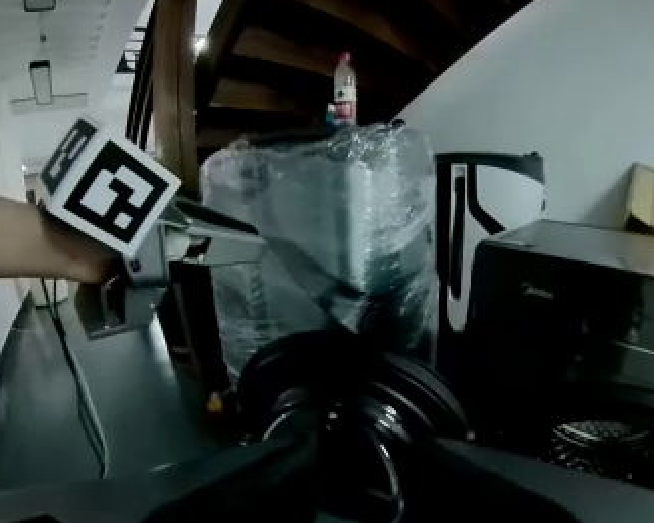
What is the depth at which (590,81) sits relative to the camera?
1.09 m

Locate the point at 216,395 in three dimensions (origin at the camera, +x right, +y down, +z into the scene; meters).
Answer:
(-0.486, 0.565, 1.210)

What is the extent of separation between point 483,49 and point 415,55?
41.4cm

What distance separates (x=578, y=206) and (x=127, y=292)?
1.84 m

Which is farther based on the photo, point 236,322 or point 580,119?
point 580,119

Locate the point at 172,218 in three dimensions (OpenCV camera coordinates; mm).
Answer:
(-120, -34, 225)

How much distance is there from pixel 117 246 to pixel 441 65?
1.98 meters

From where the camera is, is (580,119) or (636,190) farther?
(580,119)

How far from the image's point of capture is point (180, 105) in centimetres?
117.4

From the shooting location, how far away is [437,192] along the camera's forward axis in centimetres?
129.4

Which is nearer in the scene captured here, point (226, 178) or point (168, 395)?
point (226, 178)

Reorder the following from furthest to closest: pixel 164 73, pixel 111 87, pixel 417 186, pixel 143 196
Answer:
pixel 111 87 → pixel 164 73 → pixel 417 186 → pixel 143 196

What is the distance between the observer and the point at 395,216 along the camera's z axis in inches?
28.67

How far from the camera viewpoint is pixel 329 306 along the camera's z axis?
2.394 feet

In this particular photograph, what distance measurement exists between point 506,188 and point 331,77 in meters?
0.97

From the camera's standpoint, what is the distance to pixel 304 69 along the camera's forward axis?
50.14 inches

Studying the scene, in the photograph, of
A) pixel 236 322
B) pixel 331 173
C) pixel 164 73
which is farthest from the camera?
pixel 164 73

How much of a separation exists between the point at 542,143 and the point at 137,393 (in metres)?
2.44

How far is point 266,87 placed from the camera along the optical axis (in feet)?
4.54

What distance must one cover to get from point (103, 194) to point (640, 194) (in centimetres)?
132.3

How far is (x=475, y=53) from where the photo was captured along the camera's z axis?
56.55 inches

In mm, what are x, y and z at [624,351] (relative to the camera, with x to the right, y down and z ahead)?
(376, 108, 269)

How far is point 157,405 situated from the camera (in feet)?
4.08
